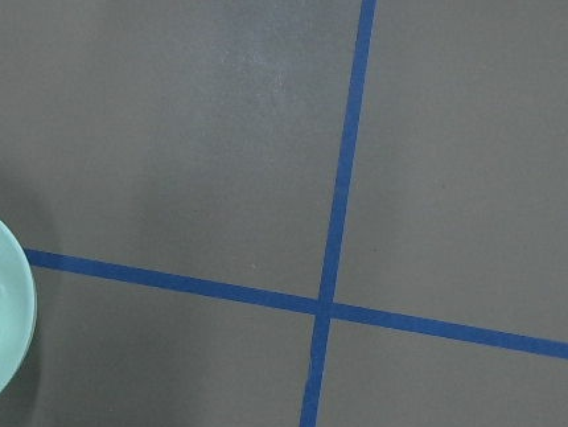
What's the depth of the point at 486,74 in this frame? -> 45.1 cm.
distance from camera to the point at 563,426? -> 40.6 cm.
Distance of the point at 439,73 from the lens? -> 44.6 cm.
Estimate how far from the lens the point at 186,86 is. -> 42.1 cm.
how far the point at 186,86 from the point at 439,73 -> 18.1 cm.
